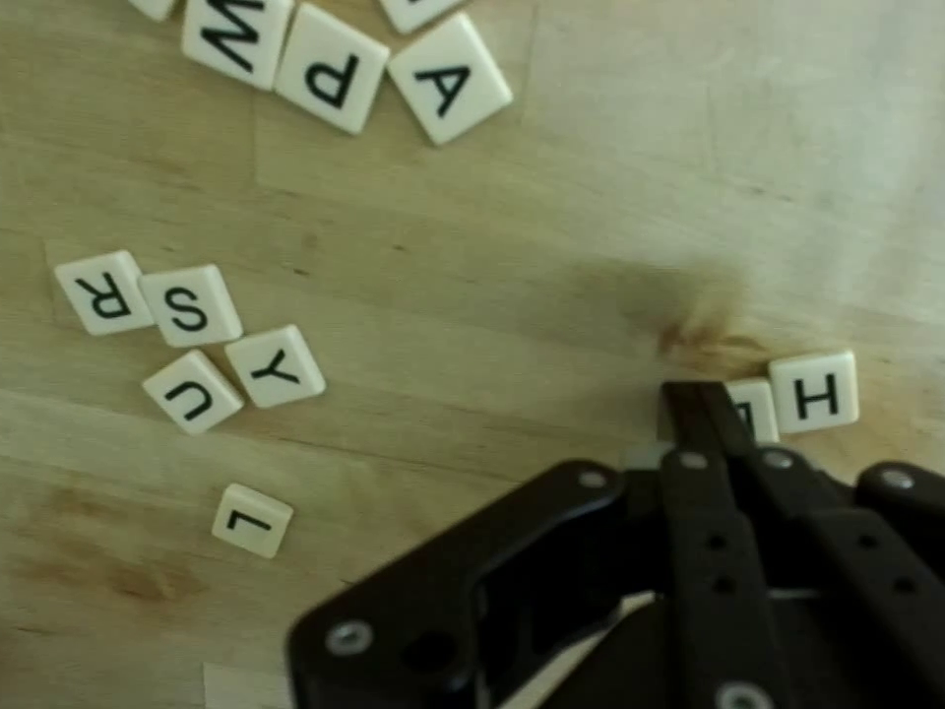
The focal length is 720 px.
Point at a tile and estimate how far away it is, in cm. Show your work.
Position in the image: (451, 78)
Edge pixels: (408, 106), (490, 54)
Apparent size = sqrt((490 - 408)**2 + (106 - 54)**2) = 97 px
Physical size ~ 1.9 cm
Depth = focal length * physical size / apparent size = 720 * 1.9 / 97 = 14.1 cm
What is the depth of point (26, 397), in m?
0.192
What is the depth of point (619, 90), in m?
0.144
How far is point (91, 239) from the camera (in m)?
0.169
